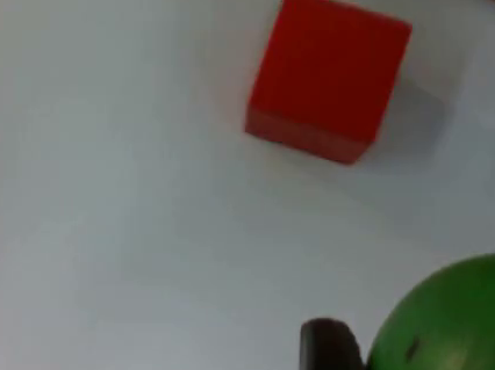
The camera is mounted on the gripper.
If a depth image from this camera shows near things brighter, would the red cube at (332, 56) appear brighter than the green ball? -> No
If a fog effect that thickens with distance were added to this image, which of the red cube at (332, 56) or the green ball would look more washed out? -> The red cube
